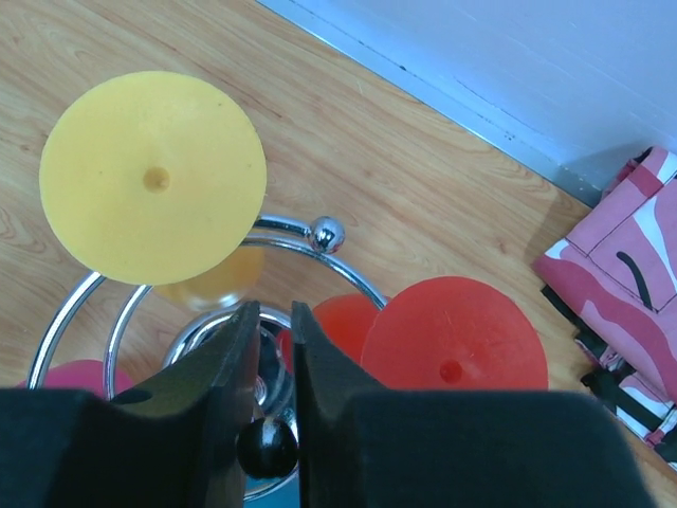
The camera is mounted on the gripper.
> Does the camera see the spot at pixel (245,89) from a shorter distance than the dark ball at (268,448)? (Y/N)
N
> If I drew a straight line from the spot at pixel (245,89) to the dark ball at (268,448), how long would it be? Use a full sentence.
The estimated distance from the dark ball at (268,448) to the spot at pixel (245,89) is 40.6 centimeters.
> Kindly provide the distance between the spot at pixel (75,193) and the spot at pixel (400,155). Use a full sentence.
The Euclidean distance from the spot at pixel (75,193) to the spot at pixel (400,155) measures 35.6 centimeters.
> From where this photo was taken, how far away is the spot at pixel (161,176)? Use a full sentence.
The camera sees the spot at pixel (161,176) at a depth of 15.2 centimeters.
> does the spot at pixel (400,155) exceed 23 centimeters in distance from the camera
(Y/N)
Y
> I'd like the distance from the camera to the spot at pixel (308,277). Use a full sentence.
The depth at the spot at pixel (308,277) is 41.7 centimeters.
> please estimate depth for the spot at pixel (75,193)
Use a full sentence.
The estimated depth of the spot at pixel (75,193) from the camera is 14.3 centimeters.
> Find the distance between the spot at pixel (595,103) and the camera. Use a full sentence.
The spot at pixel (595,103) has a depth from the camera of 42.4 centimeters.
